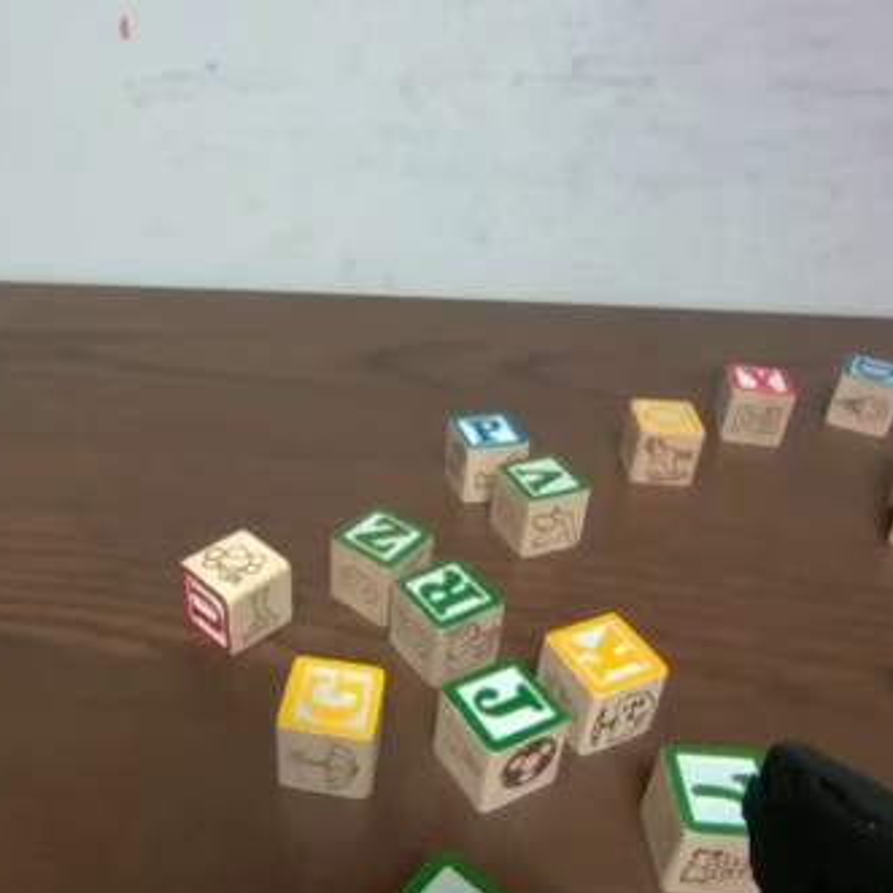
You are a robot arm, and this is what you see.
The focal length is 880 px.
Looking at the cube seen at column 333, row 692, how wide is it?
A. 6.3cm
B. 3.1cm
B
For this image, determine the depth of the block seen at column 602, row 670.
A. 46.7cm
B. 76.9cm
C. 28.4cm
C
